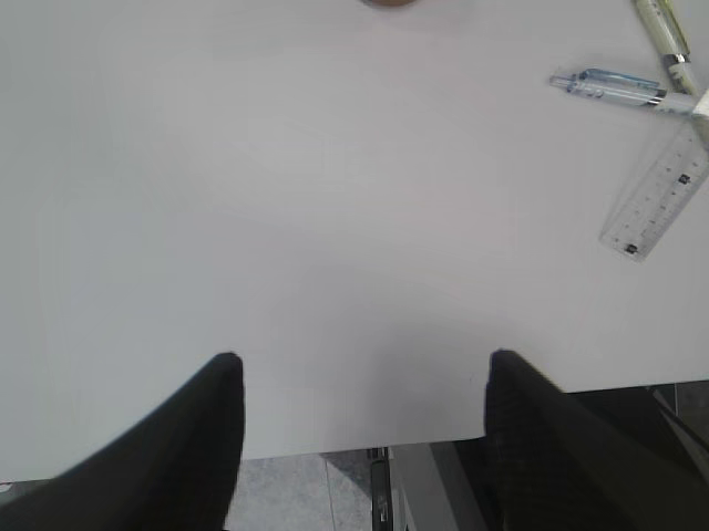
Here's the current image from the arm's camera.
Straight-line distance, gripper fingertips to the ruler at (678,174), in inches?
About 11.5 in
